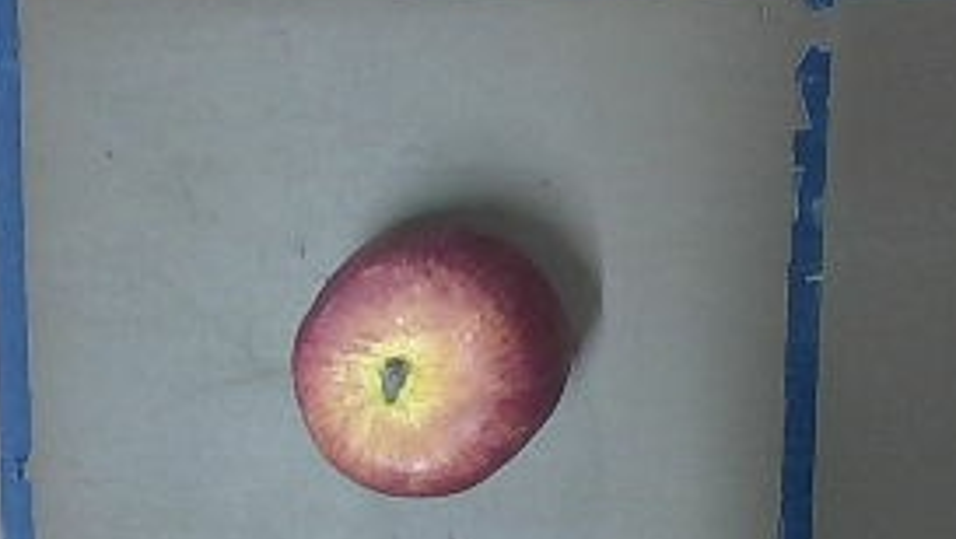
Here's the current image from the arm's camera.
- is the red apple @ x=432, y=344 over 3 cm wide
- yes
